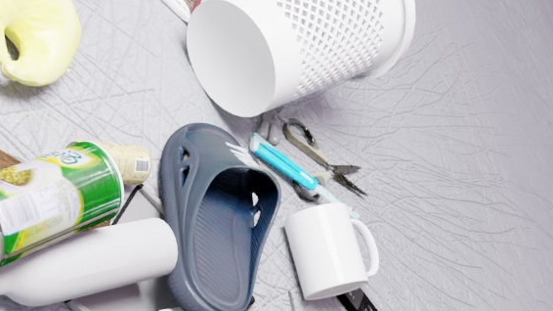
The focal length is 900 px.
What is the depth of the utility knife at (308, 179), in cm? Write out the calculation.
Opposite edges: (250, 139), (355, 218)
Real size across the line of sight: about 15.7 cm
Size in pixels = sqrt((355 - 250)^2 + (218 - 139)^2) = 131 px
Depth = focal length * real size / size in pixels = 900 * 15.7 / 131 = 107.9 cm
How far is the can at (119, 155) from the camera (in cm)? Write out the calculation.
Opposite edges: (72, 146), (149, 154)
Real size across the line of sight: about 7.1 cm
Size in pixels = sqrt((149 - 72)^2 + (154 - 146)^2) = 77 px
Depth = focal length * real size / size in pixels = 900 * 7.1 / 77 = 83.0 cm
